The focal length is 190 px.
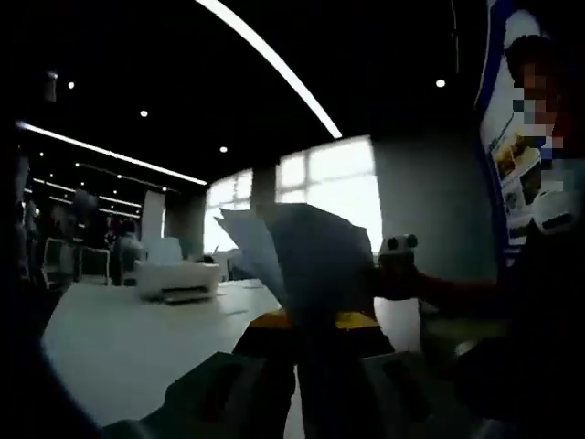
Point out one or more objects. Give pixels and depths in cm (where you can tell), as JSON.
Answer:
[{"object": "white printer", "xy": [177, 279], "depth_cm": 67.0}, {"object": "white table", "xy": [119, 343]}]

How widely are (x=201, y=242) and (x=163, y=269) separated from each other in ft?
13.97

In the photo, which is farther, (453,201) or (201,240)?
(201,240)

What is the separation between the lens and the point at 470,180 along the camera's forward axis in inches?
71.45

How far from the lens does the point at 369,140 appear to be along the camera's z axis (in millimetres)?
2600

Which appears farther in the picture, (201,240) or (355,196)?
(201,240)

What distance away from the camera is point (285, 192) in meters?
3.24

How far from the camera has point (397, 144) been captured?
2.38 metres

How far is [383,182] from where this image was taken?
242.8cm

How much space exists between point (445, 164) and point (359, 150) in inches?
50.60

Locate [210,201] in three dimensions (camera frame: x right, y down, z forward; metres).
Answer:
(-2.426, -0.465, 4.354)

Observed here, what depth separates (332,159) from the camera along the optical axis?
2890 millimetres

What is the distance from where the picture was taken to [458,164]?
1911 millimetres

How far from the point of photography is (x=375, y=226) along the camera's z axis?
2.44 metres

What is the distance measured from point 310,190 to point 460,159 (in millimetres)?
2319

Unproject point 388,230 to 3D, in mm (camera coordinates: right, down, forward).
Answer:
(1027, 122, 2312)

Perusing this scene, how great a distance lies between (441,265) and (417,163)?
4.481 feet
